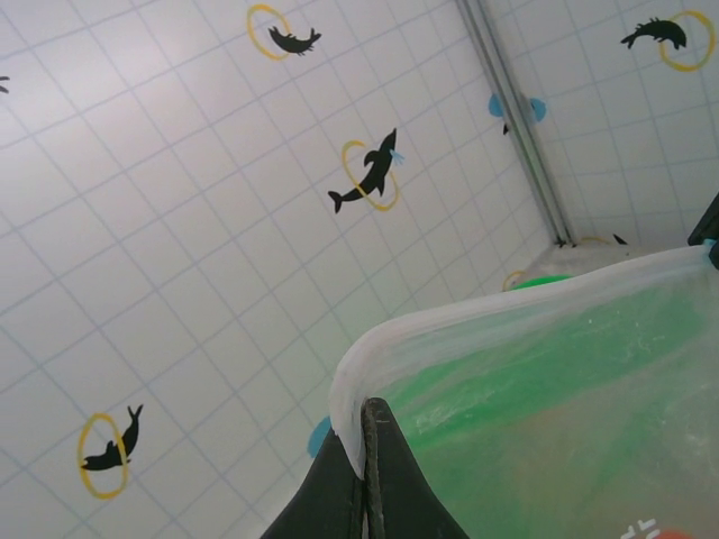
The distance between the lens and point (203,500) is 602 mm.
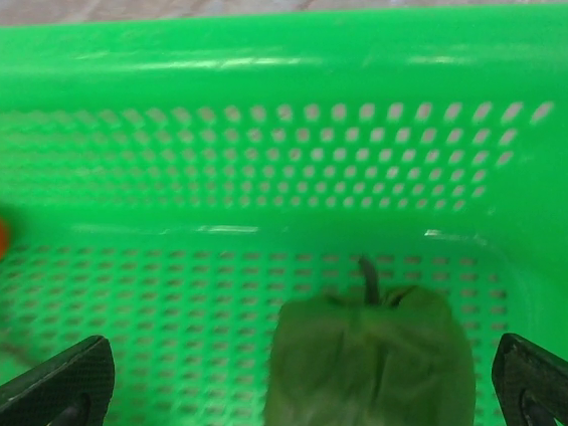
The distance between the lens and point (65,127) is 114 mm.
